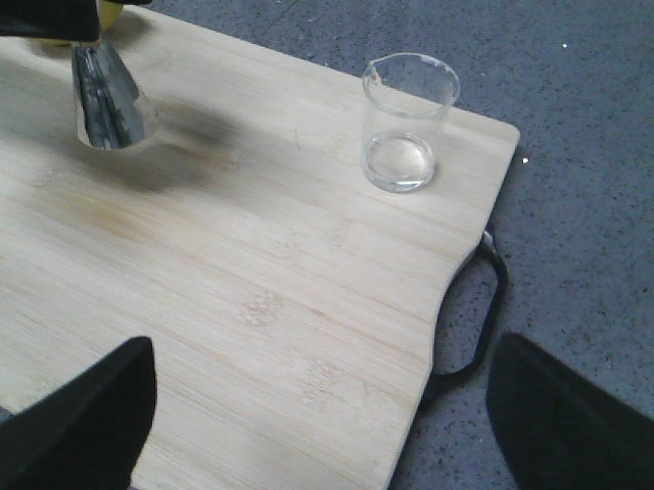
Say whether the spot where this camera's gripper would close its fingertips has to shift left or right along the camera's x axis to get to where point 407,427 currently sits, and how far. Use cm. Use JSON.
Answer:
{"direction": "right", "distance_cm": 3.1}

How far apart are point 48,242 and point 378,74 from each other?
0.647ft

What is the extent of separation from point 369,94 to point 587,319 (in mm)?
162

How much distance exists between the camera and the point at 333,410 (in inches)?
8.49

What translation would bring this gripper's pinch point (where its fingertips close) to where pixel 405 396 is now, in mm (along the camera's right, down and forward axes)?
(32, 39, 103)

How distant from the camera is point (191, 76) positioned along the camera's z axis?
345mm

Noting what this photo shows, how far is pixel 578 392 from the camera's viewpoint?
3.46 inches

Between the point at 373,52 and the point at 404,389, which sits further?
the point at 373,52

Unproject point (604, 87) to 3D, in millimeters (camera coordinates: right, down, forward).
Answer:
(203, -109, 375)

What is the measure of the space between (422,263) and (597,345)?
0.096m

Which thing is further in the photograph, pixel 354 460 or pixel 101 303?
pixel 101 303

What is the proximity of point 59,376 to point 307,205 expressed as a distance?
14.5 centimetres

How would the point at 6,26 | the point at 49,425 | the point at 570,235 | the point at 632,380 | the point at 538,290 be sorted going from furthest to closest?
the point at 570,235 > the point at 538,290 > the point at 632,380 > the point at 6,26 > the point at 49,425

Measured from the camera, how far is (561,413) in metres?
0.088

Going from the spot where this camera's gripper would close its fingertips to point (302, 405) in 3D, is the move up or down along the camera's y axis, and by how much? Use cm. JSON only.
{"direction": "down", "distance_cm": 4.2}

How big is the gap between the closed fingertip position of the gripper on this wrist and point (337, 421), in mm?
107

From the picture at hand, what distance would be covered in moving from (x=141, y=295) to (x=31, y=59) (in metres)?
0.209

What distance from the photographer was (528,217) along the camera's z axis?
0.301 meters

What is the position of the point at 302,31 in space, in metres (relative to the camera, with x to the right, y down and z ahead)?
(-0.023, -0.165, 0.409)

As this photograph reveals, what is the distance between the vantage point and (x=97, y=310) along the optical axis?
0.794 feet

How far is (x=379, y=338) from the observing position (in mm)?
235

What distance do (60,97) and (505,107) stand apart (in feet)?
0.983

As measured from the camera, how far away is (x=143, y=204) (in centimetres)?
28.1

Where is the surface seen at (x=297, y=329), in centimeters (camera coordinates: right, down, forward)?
(-1.6, 4.5, 23.7)

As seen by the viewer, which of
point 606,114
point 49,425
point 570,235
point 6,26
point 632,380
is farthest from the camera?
point 606,114

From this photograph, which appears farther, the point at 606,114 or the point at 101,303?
the point at 606,114

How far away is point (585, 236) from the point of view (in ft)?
0.965
